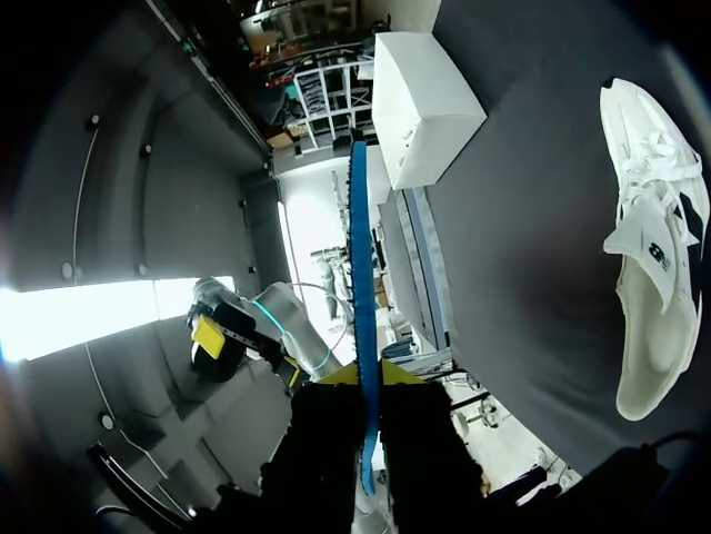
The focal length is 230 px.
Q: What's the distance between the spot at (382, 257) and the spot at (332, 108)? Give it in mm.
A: 2848 millimeters
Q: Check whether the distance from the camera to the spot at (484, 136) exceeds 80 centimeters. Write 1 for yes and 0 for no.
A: 0
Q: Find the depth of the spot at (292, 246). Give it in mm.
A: 4824 millimeters
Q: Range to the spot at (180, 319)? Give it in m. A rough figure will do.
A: 2.15 meters
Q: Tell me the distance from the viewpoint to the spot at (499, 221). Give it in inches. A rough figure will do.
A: 16 inches
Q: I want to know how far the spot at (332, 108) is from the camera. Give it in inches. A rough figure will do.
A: 132 inches
